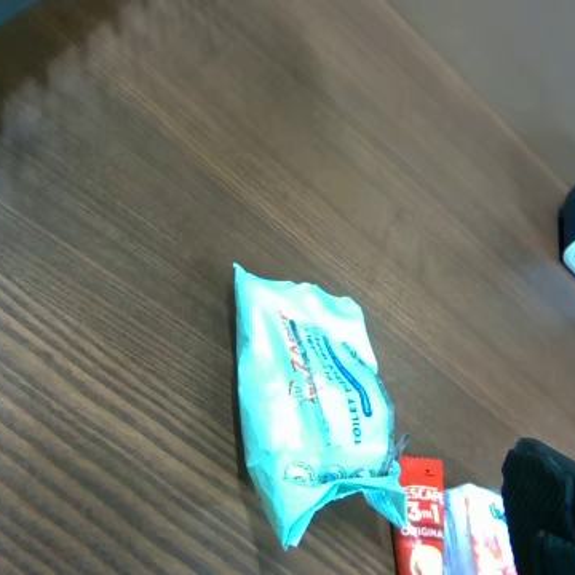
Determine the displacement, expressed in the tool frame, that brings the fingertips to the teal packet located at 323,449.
Right 1.4 inches, down 2.8 inches, forward 3.2 inches

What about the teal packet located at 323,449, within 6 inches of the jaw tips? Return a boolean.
True

